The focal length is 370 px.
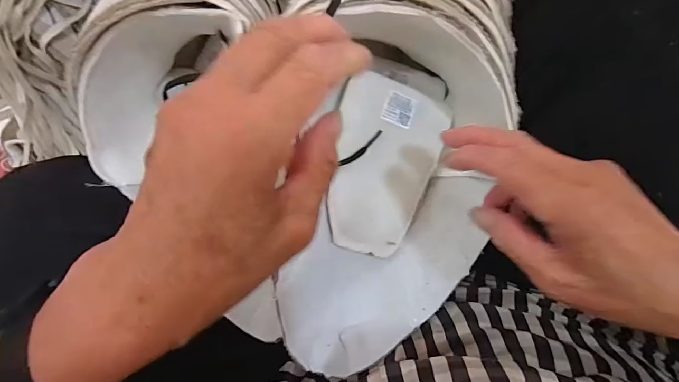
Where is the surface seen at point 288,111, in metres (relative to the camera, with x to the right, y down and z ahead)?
(-0.017, -0.027, 0.122)

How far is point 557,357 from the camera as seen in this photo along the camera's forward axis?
229mm

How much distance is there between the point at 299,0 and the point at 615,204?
226mm

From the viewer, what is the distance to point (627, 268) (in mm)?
171

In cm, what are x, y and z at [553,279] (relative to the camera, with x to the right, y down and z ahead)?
(11.1, 4.6, 19.0)

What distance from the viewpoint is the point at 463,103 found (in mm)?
292

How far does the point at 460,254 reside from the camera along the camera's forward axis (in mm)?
282

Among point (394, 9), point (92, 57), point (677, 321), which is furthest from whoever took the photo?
point (92, 57)

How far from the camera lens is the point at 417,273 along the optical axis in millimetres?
292

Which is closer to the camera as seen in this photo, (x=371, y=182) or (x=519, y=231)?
(x=519, y=231)

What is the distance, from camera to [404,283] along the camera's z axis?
0.956 feet

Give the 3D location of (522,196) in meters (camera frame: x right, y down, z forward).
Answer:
(0.094, 0.003, 0.188)

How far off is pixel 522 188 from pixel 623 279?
0.06 metres

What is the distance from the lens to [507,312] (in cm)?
26.9

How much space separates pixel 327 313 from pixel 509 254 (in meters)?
0.14

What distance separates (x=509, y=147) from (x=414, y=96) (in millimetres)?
114

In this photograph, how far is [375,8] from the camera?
0.740 feet

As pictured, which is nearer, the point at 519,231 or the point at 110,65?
the point at 519,231

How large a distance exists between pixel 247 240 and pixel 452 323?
7.66 inches

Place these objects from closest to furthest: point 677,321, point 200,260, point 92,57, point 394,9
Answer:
point 200,260, point 677,321, point 394,9, point 92,57

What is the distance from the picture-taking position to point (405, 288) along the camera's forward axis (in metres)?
0.29

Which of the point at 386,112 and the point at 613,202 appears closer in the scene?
the point at 613,202

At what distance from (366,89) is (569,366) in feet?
0.76
